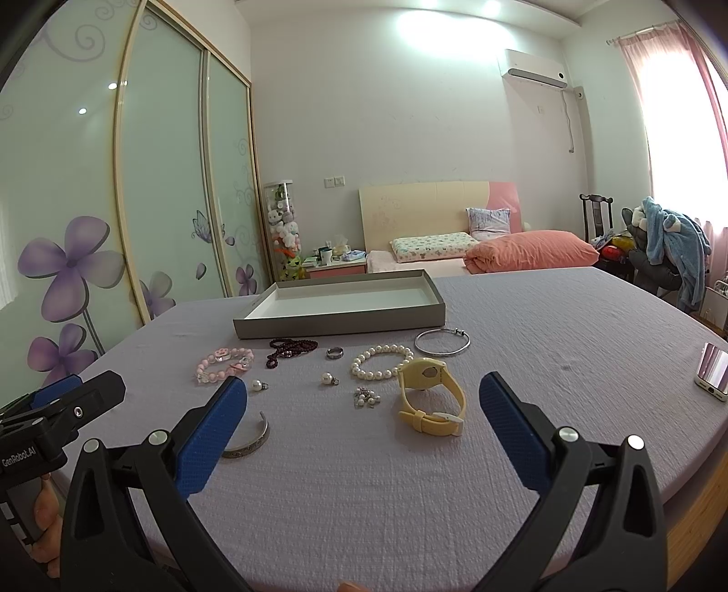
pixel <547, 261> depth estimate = 119 centimeters.
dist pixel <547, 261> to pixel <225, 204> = 199 centimeters.
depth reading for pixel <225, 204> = 169 centimeters.
